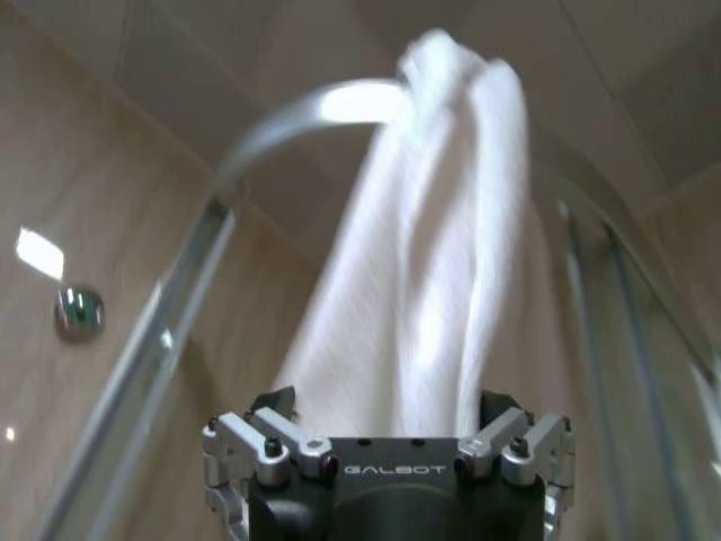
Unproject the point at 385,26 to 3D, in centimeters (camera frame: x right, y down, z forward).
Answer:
(5.2, -42.1, 82.7)

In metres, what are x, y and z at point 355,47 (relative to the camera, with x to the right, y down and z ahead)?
(-0.017, -0.399, 0.858)

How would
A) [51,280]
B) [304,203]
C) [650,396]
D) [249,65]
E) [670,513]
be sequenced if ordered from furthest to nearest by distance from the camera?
1. [304,203]
2. [249,65]
3. [51,280]
4. [650,396]
5. [670,513]

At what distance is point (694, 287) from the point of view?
843 millimetres

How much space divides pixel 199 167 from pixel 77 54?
0.358 m

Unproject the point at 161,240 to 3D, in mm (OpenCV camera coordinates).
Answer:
(-518, -67, 945)

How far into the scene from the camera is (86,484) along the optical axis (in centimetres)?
41.0

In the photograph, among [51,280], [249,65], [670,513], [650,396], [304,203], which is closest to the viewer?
[670,513]

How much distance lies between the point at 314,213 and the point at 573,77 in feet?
2.380

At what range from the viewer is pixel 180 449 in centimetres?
83.4

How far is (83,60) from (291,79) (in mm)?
569

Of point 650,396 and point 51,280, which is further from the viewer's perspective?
point 51,280

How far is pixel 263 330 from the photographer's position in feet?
3.435

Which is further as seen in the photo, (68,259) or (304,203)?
(304,203)

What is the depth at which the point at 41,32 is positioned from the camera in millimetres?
944

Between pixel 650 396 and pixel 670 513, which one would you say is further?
pixel 650 396

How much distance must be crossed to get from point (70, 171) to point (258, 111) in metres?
0.457

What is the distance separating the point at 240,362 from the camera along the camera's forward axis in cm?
98.1

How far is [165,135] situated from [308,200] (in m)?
0.428

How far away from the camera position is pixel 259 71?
91.8 cm

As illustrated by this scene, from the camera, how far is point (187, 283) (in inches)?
22.35

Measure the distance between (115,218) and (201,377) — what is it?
1.180 ft

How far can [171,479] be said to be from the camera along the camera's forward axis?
0.806m
